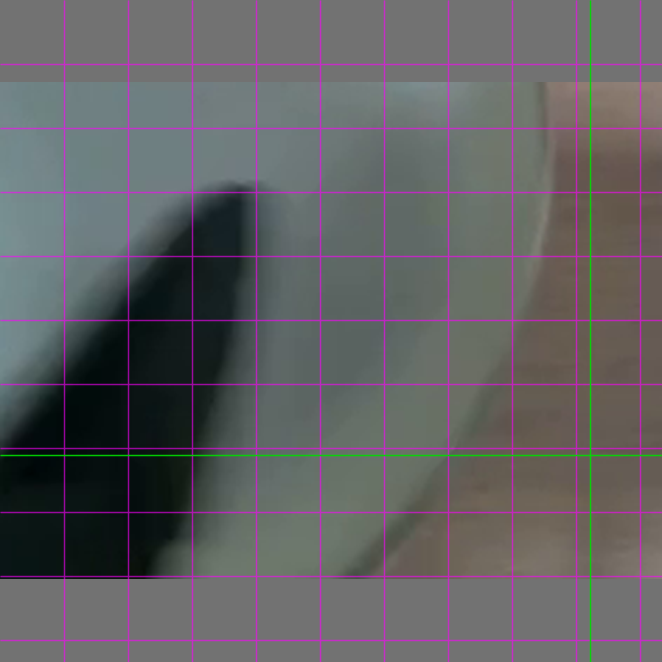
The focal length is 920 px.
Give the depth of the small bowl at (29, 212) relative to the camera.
about 15.9 centimetres
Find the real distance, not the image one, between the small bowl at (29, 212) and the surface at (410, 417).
about 7.3 centimetres
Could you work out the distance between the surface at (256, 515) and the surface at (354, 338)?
about 2.9 centimetres
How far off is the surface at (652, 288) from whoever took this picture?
about 13.5 centimetres
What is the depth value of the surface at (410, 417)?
about 13.2 centimetres
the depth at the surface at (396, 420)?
about 13.4 centimetres
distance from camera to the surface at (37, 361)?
about 15.7 centimetres
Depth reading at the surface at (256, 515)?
about 14.0 centimetres
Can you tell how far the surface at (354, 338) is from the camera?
about 14.1 centimetres
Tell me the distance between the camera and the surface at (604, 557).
about 13.7 centimetres
